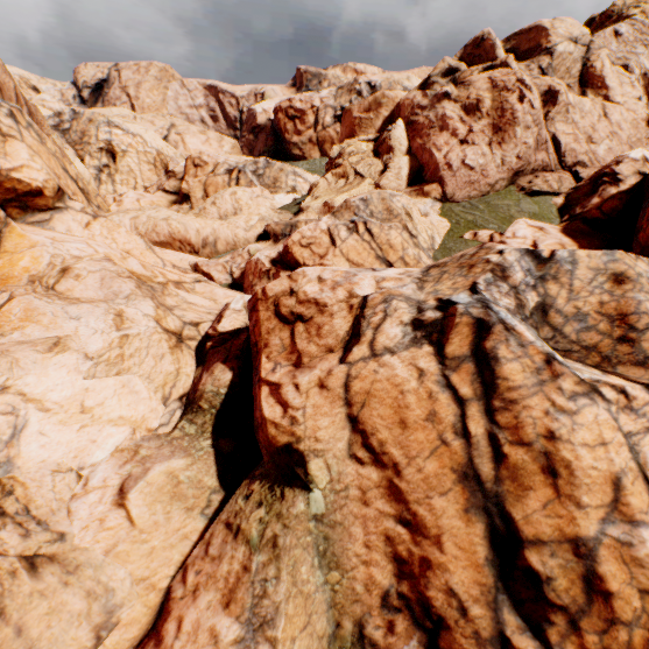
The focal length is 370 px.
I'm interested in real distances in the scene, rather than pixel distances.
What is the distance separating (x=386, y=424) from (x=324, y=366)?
182 cm

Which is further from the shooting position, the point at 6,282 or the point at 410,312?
the point at 6,282

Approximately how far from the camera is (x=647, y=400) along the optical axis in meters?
6.27

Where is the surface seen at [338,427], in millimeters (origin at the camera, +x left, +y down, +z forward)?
(-296, 2078, 7556)

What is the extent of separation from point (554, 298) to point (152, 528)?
9.88 meters

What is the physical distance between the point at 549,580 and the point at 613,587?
87cm

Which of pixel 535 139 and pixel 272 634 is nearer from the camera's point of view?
pixel 272 634

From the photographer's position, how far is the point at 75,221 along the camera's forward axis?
49.9 feet

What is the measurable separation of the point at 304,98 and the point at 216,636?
83.9 metres

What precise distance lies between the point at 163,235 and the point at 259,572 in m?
15.4

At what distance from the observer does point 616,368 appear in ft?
22.4

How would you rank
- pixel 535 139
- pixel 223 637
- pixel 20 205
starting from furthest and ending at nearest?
1. pixel 535 139
2. pixel 20 205
3. pixel 223 637

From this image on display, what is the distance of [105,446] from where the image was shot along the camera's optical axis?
9315mm

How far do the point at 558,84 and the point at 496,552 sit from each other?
22468 millimetres

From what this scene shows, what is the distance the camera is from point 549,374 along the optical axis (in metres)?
6.52

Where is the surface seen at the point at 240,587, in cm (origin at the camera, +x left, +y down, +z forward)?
(144, 457, 649)

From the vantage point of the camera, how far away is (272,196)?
23.2m

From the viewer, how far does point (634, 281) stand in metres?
7.36

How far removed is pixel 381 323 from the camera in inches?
323

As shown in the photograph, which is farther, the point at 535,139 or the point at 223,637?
the point at 535,139

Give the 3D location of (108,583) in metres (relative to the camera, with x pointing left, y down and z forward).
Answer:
(4.03, 4.85, 7.09)

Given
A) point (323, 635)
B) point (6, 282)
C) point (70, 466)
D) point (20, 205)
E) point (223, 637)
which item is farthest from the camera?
point (20, 205)

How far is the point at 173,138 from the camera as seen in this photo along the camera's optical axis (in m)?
65.5
